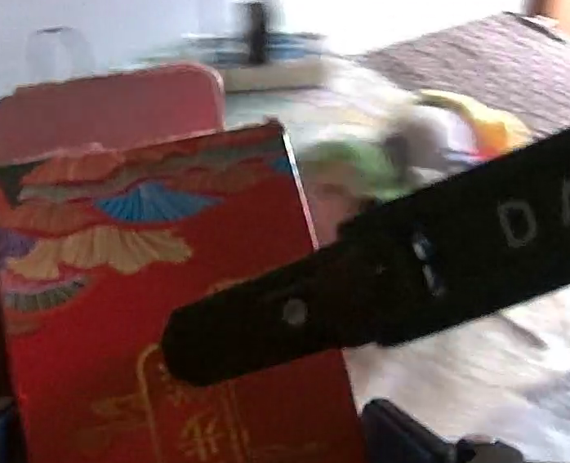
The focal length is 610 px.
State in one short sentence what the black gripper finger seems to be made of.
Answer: It seems to be made of black plastic.
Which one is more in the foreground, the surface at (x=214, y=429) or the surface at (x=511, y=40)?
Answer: The surface at (x=214, y=429).
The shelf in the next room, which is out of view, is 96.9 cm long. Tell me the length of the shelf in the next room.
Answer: 96.9 cm
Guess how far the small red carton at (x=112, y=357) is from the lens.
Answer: About 12.3 centimetres.
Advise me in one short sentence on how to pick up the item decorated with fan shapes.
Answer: Grip it gently by its opposite side edges so that it doesn't get crushed or bent.
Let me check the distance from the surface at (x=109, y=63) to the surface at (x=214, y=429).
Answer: About 68.2 centimetres.
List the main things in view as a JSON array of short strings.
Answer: ["red box with fan designs", "black gripper finger", "pinkish-red panel with rounded corners", "blurry green item", "blurry yellow item", "pale surface"]
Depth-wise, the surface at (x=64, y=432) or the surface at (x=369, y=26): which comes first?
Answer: The surface at (x=64, y=432).
